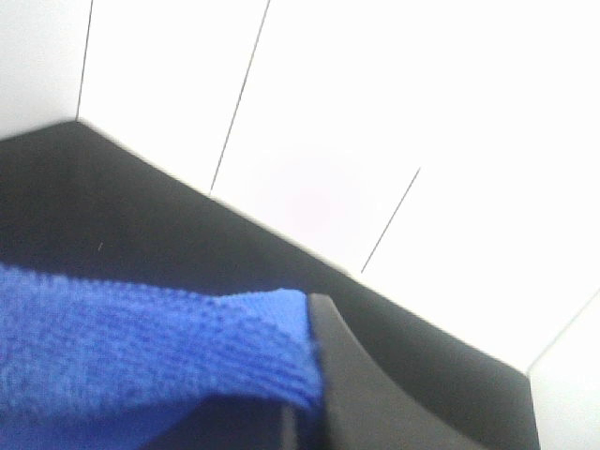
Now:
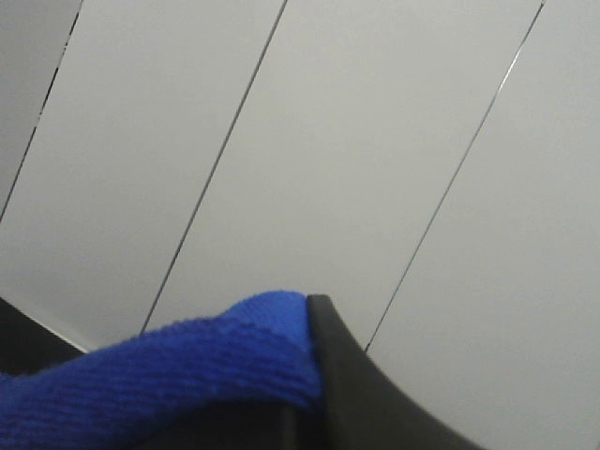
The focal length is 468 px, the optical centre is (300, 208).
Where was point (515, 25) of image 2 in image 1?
out of view
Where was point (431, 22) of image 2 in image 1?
out of view
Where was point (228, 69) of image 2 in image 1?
out of view
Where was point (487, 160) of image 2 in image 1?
out of view
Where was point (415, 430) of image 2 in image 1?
on the gripper
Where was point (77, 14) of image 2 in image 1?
out of view
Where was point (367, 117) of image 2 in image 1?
out of view
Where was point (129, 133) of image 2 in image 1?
out of view
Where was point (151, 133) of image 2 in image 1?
out of view
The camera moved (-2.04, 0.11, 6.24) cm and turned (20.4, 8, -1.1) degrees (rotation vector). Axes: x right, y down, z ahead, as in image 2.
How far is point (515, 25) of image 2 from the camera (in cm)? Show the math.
In image 1: out of view, so can't triangulate
Estimated depth ≈ 55.8 cm
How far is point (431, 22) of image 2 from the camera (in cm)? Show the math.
In image 1: out of view, so can't triangulate
Estimated depth ≈ 57.2 cm
